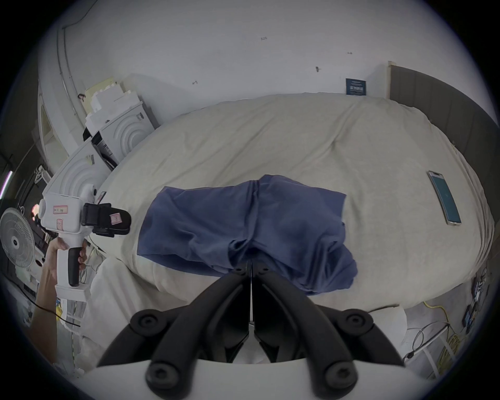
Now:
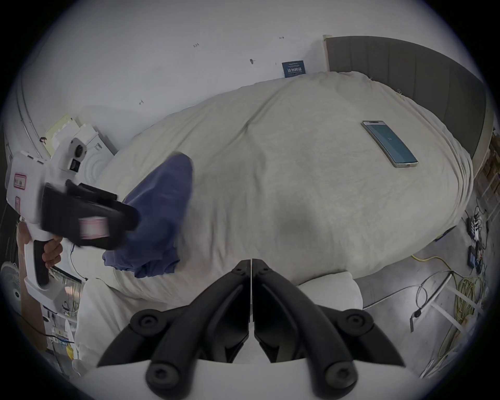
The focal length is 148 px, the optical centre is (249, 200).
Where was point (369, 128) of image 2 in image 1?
[432, 180]
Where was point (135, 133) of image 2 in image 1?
[181, 111]
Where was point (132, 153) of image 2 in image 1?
[180, 132]
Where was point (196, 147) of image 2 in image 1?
[276, 148]
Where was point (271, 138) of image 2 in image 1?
[361, 166]
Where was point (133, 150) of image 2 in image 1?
[181, 128]
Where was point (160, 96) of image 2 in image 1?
[217, 81]
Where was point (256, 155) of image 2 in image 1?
[350, 180]
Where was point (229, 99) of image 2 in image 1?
[298, 104]
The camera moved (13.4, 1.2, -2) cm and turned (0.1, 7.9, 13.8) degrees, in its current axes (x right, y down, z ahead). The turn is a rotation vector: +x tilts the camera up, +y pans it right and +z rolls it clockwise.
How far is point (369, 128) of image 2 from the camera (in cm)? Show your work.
In image 1: (432, 180)
Lens distortion: too large to triangulate
Depth ~ 25.3 cm
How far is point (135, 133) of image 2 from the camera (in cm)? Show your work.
In image 1: (181, 111)
Lens distortion: too large to triangulate
Depth ~ 106.9 cm
